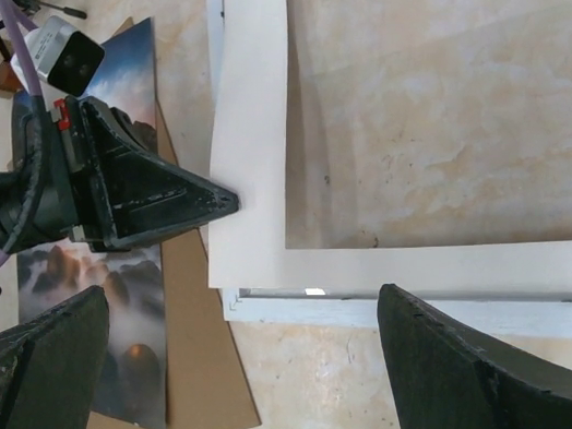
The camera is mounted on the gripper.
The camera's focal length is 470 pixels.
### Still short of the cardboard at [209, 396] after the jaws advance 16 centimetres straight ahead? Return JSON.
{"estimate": false}

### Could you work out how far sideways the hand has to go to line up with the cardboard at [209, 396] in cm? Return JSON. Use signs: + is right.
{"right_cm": -3.6}

